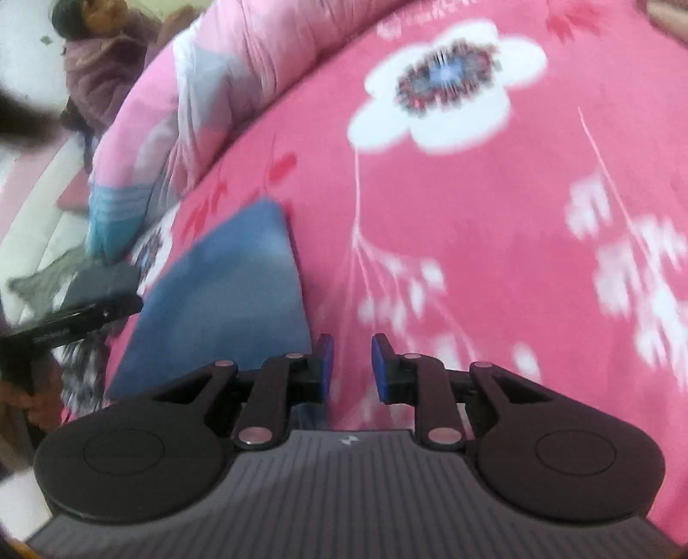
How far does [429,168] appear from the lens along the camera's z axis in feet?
0.870

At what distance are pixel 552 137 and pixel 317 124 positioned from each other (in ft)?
1.005

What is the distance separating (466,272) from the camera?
203mm

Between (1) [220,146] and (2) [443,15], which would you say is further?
(1) [220,146]

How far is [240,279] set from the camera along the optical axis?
0.272 m

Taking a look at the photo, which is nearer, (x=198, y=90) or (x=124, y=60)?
(x=198, y=90)

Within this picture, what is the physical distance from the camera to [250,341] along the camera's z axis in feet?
0.753

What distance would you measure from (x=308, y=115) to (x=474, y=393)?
1.505 ft

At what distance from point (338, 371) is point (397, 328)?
52 millimetres

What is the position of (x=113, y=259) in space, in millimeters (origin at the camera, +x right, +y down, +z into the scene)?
(-561, -25, 610)

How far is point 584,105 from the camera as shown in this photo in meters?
0.202

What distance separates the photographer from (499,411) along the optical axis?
61 millimetres

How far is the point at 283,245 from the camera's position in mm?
271

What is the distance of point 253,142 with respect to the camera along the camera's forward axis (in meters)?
0.505

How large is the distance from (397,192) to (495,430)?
9.40 inches

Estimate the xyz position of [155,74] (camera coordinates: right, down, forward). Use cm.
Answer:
(-36.9, -36.5, 43.9)

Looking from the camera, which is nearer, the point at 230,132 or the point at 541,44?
the point at 541,44

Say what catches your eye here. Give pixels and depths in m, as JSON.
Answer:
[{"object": "pink sheet", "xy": [473, 258], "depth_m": 0.205}, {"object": "folded blue garment", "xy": [224, 301], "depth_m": 0.267}]
